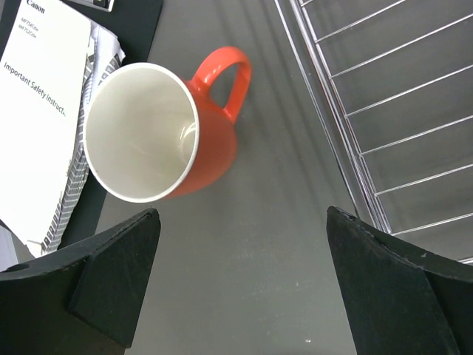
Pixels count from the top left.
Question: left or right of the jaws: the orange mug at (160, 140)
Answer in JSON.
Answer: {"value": "left"}

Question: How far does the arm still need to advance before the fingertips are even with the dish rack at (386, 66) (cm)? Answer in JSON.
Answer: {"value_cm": 12.6}

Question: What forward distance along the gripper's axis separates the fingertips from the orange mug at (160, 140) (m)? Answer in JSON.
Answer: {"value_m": 0.101}

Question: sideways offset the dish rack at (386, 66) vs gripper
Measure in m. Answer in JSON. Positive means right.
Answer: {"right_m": 0.110}

